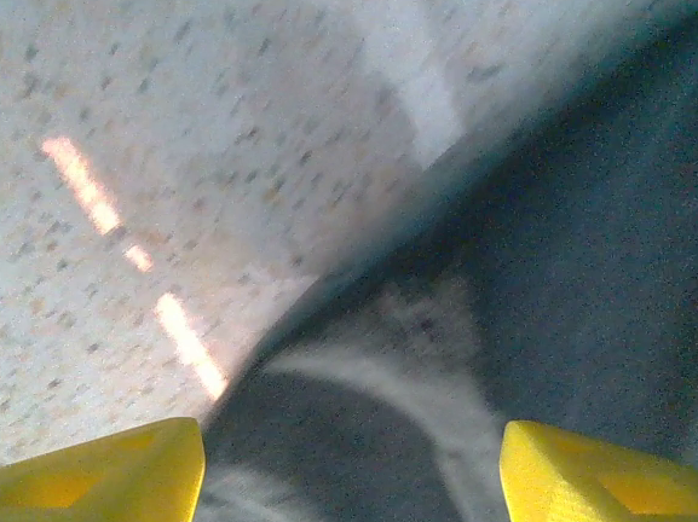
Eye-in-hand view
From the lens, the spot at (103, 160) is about 0.11 meters away.
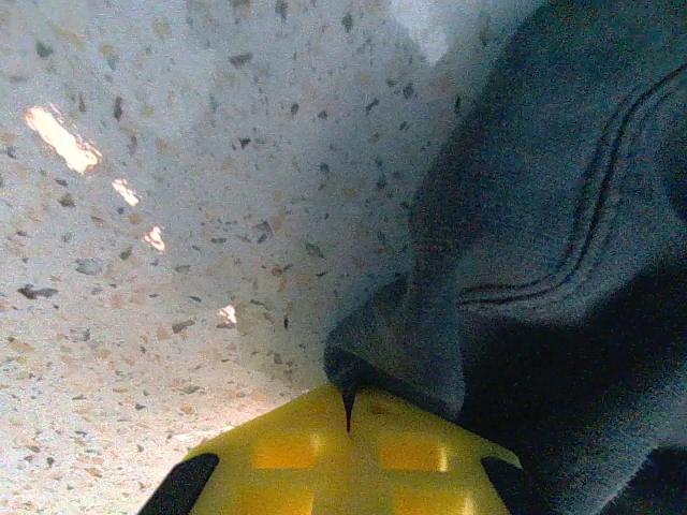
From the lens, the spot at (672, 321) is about 0.08 meters away.
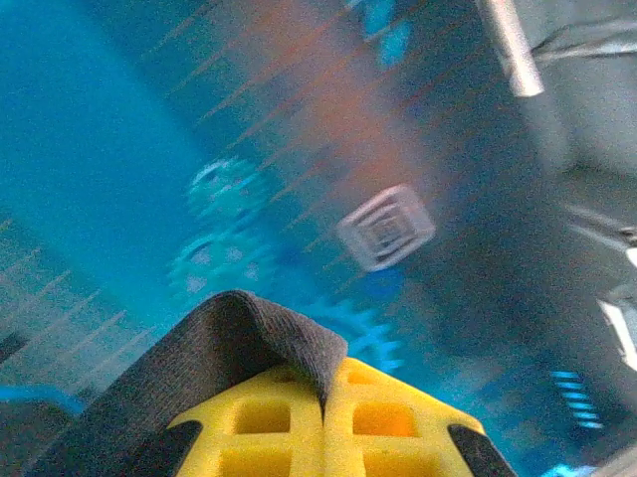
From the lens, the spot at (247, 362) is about 0.09 meters away.
